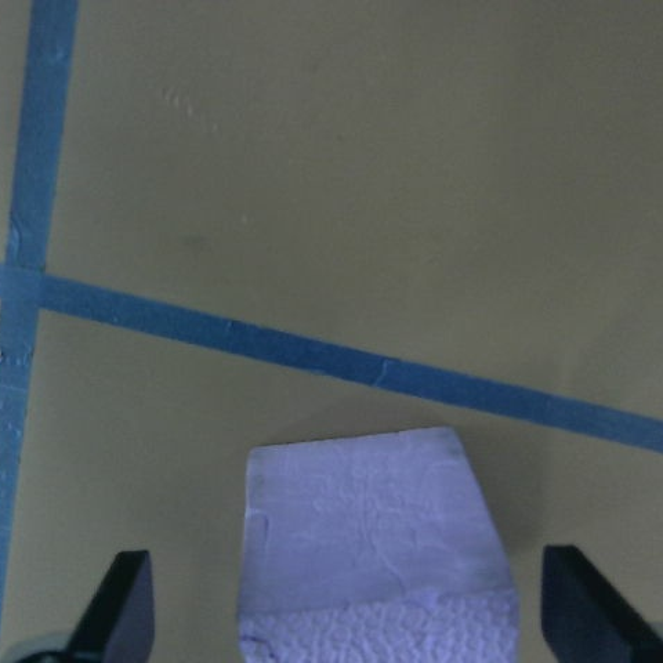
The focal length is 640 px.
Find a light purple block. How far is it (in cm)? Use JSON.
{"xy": [376, 560], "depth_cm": 13.5}
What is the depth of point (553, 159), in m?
0.15
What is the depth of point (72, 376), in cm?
17.7
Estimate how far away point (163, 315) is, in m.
0.17
